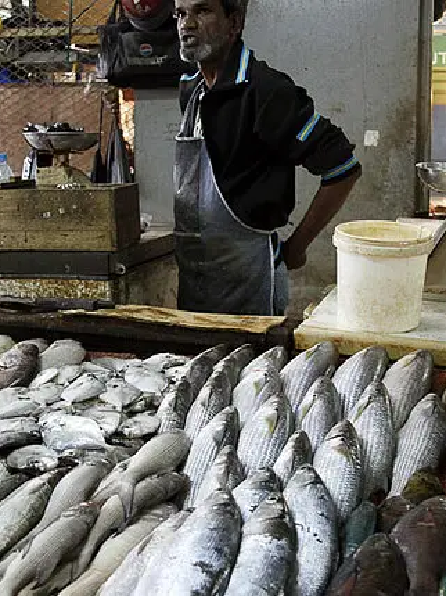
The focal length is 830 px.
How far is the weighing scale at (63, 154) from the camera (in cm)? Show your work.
Endpoints: (22, 133), (99, 133)
Physical span ≈ 37.3 cm
Span in pixels = 99 − 22 = 77 px
Depth = focal length × physical span ÷ span in pixels = 830 × 37.3 ÷ 77 = 402.1 cm
